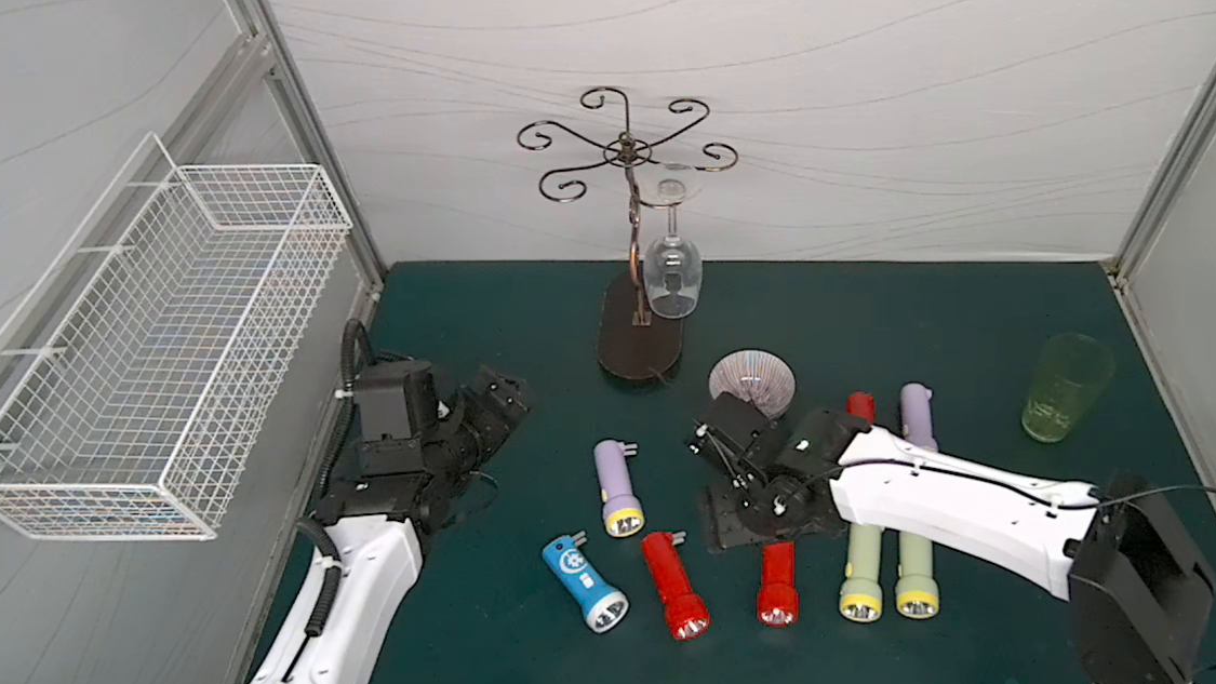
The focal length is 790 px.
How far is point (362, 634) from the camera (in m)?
0.497
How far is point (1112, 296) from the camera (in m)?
1.226
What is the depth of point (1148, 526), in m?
0.491
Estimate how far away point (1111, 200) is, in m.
1.191
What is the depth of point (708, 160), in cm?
89.6
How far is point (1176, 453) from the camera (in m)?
1.040
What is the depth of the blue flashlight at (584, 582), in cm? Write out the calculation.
Actual size ~ 12.2 cm
Edges: (556, 536), (613, 628)
Size in the image = sqrt((613 - 556)**2 + (628 - 536)**2) = 108 px
Distance from the camera = focal length * actual size / size in the image = 790 * 12.2 / 108 = 89.2 cm
